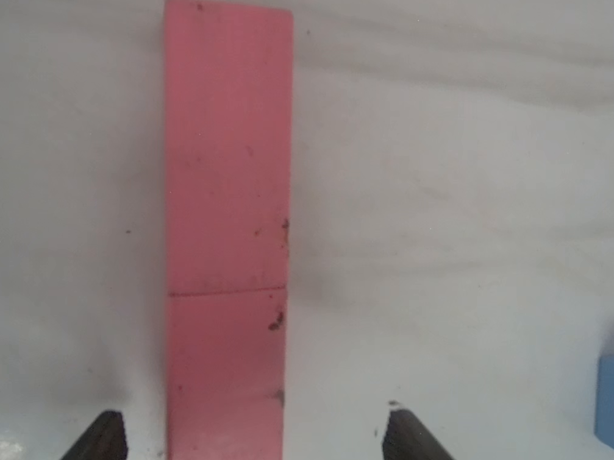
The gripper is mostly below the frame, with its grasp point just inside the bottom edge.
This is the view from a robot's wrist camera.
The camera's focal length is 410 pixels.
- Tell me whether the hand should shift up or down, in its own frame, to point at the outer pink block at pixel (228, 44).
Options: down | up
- up
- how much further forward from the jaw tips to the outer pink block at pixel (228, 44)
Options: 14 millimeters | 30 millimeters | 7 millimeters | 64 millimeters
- 30 millimeters
